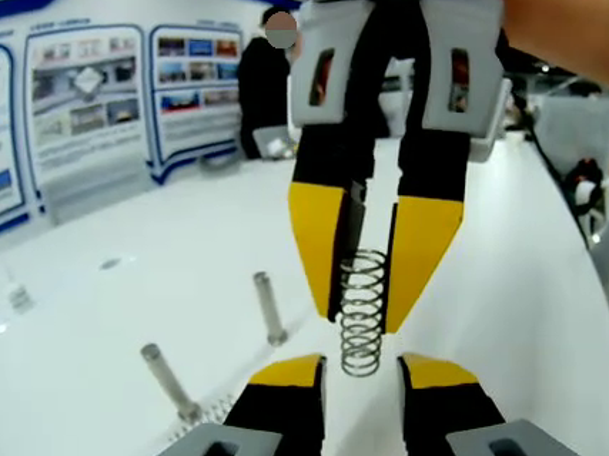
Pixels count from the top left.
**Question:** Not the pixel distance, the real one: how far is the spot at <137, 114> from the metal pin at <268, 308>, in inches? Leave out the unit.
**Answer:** 85

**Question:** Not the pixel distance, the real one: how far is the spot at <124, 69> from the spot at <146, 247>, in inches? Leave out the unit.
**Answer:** 76

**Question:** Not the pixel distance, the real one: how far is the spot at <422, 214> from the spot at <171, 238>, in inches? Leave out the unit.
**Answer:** 19

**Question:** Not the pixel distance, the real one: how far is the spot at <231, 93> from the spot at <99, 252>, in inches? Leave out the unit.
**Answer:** 91

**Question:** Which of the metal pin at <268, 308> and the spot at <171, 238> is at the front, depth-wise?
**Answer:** metal pin at <268, 308>

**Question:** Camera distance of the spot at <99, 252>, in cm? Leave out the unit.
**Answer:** 46

